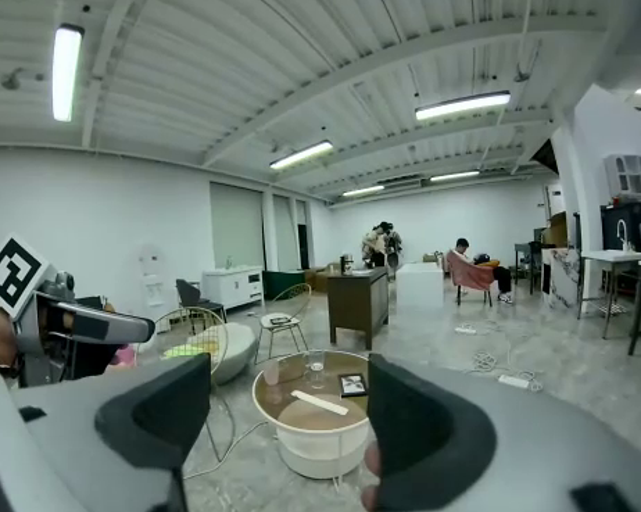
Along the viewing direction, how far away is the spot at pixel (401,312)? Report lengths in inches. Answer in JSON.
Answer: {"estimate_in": 118.0}
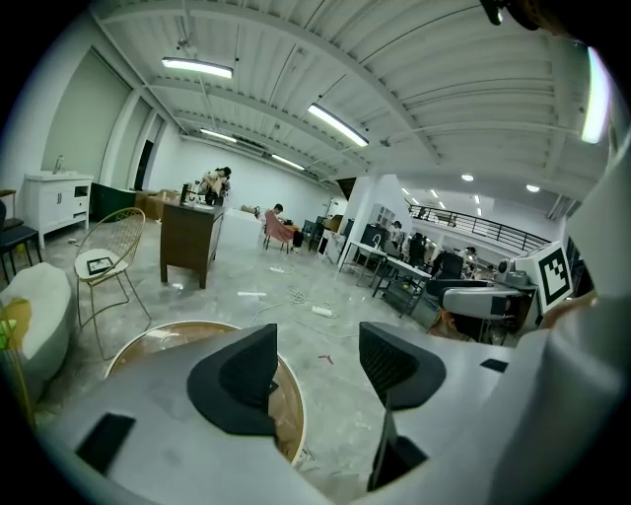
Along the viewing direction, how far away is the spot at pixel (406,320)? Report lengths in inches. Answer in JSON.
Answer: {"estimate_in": 79.8}
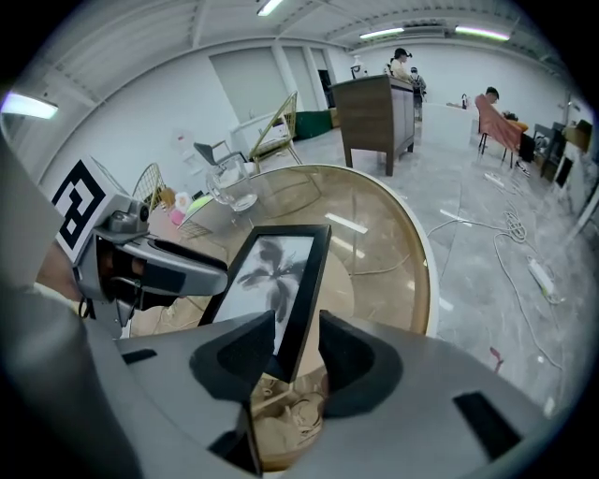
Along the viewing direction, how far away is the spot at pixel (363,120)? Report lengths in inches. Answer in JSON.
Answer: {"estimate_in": 31.0}
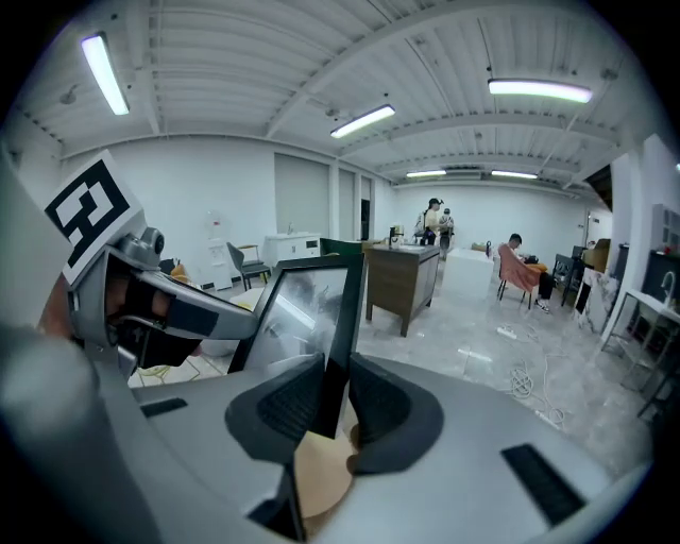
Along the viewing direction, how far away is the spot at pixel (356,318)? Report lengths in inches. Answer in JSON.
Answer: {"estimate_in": 4.7}
